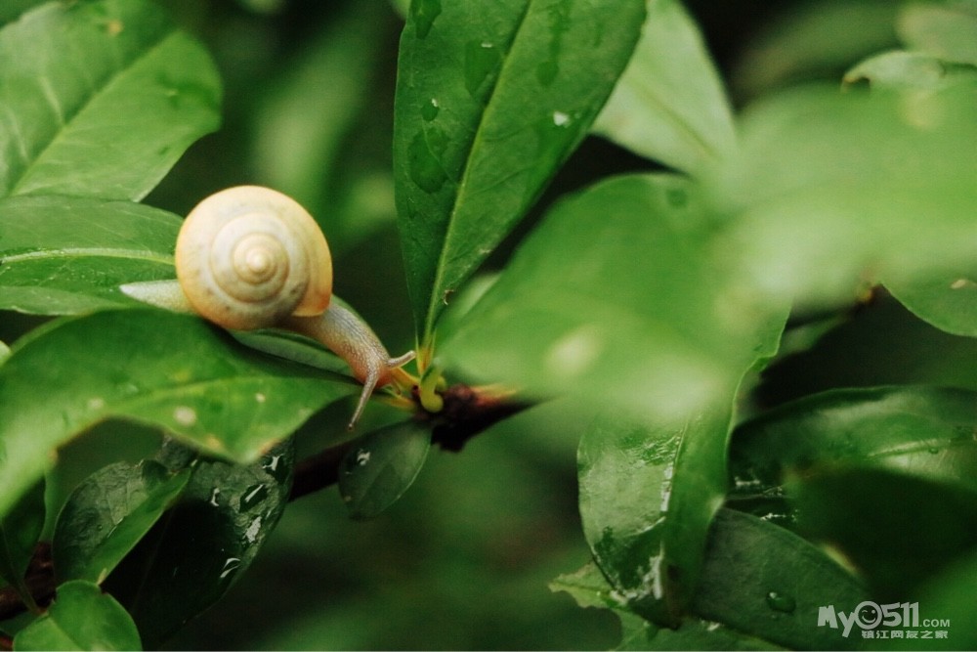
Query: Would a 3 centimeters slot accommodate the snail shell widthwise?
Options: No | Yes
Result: Yes
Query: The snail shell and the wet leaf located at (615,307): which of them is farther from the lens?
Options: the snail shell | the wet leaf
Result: the snail shell
